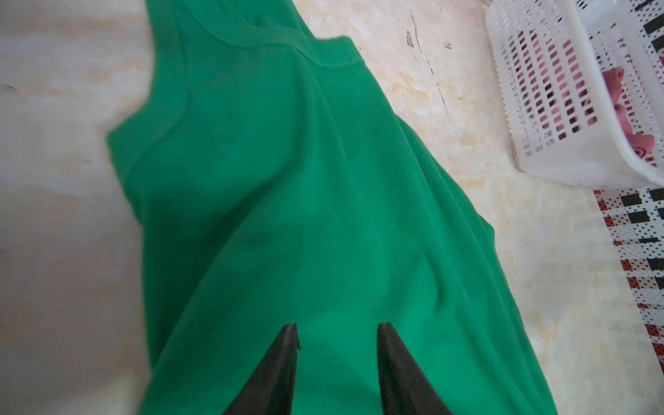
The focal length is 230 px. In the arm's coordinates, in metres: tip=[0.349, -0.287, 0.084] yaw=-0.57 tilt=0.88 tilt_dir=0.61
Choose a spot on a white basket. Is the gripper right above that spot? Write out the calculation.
White basket: at (538, 107)
Going straight down, the gripper lands at: (289, 320)
Offset right in the image ~ 0.294 m
Offset up in the image ~ 0.220 m
Image right, in the arm's axes = (cos(yaw), sin(yaw)) = (cos(-0.57), sin(-0.57)) = (0.842, -0.540)
Image up, in the arm's axes = (-sin(yaw), cos(yaw)) = (0.540, 0.842)
Move = offset right * image right + offset up * image up = 0.294 * (0.842, -0.540) + 0.220 * (0.540, 0.842) = (0.366, 0.026) m
Goal = tip + move = (0.349, -0.287) + (0.366, 0.026) = (0.715, -0.261) m
Length of the move = sqrt(0.366**2 + 0.026**2) = 0.367 m
Lined up (within 0.02 m)? 0.367 >= 0.02, so no
